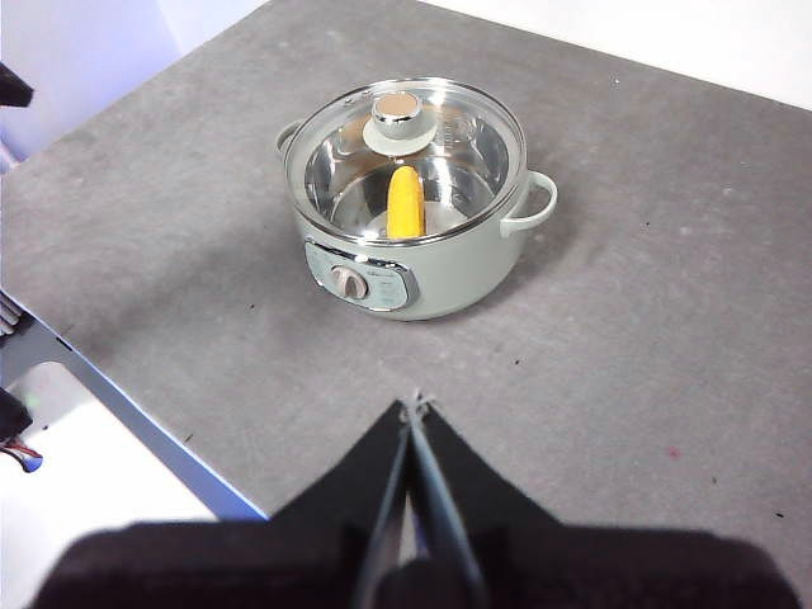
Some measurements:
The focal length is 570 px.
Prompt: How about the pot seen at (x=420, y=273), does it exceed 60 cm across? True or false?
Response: false

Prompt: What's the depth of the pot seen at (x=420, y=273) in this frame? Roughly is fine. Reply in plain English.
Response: In this image, the depth of the pot seen at (x=420, y=273) is roughly 20 in.

